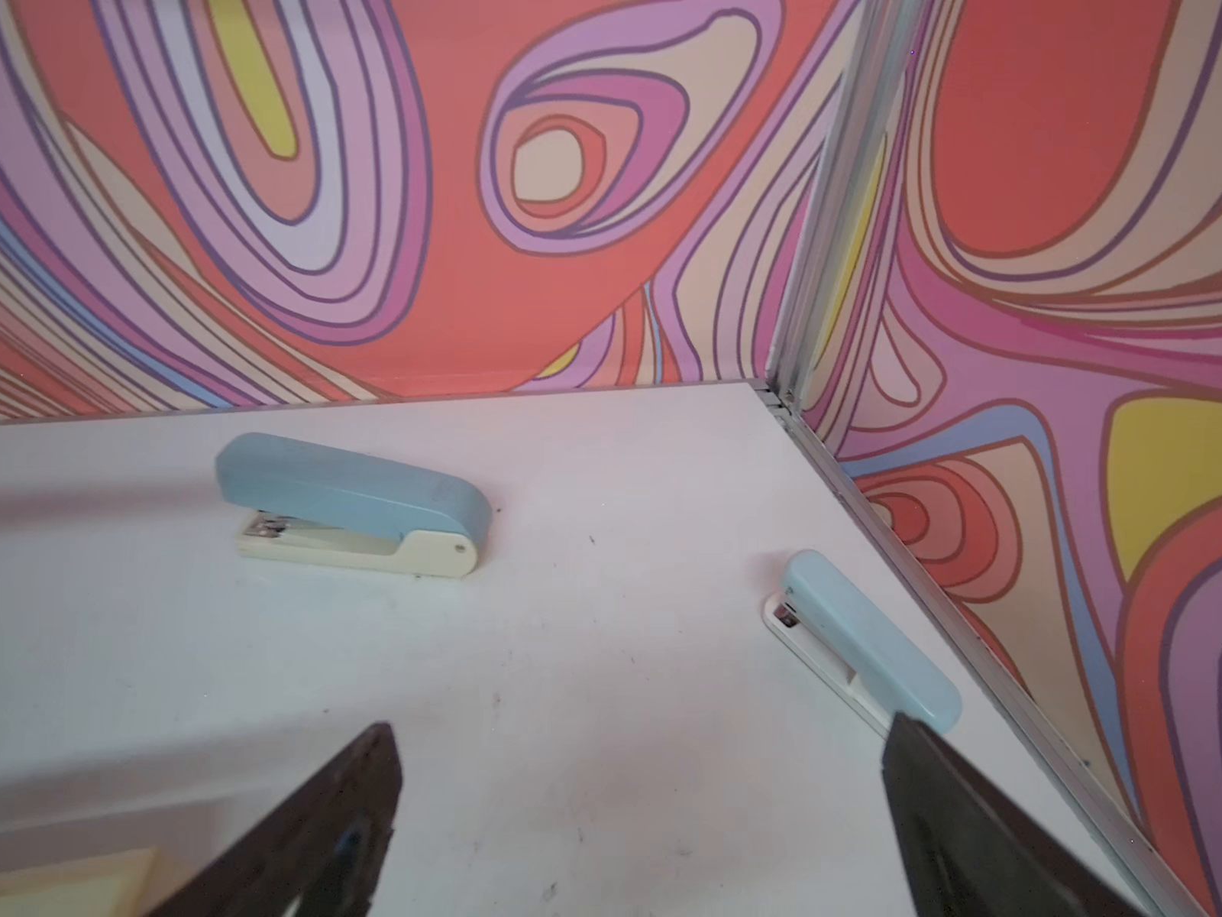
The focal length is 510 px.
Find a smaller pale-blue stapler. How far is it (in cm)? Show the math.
Position in the image: (865, 643)
Opposite edges: (829, 686), (892, 621)
Size in the image = sqrt((892 - 829)^2 + (686 - 621)^2) = 91 px
Actual size: about 4.9 cm
Depth = focal length * actual size / size in the image = 510 * 4.9 / 91 = 27.5 cm
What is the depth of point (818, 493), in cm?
41.8
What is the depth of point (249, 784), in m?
0.228
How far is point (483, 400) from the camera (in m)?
0.470
